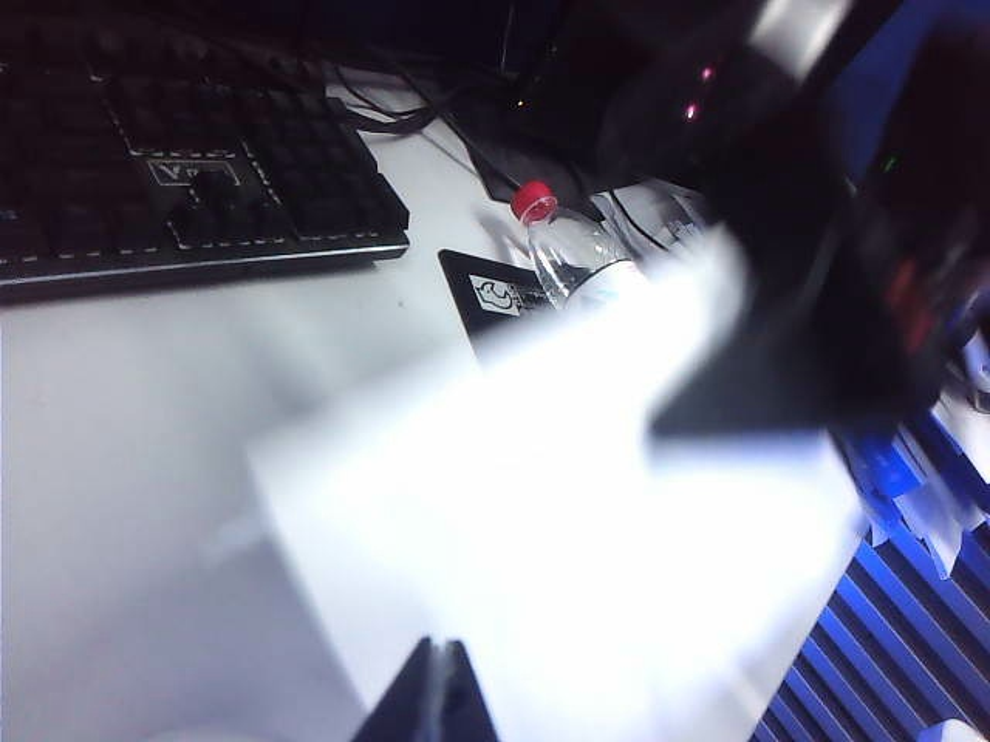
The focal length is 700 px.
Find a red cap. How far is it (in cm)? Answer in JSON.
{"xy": [534, 200], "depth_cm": 50.6}
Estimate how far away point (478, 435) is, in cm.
38.7
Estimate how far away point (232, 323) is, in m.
0.34
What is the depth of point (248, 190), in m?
0.35
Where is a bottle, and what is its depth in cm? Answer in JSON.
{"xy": [568, 243], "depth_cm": 53.9}
